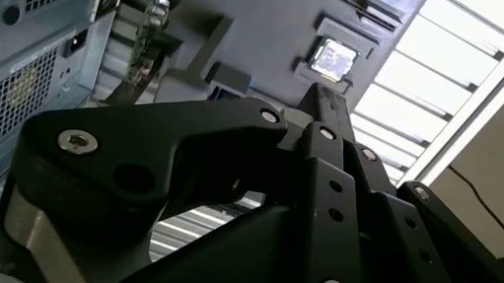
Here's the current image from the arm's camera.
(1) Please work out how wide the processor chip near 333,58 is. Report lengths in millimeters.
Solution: 36 millimeters
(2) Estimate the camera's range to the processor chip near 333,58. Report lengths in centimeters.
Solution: 35.6 centimeters
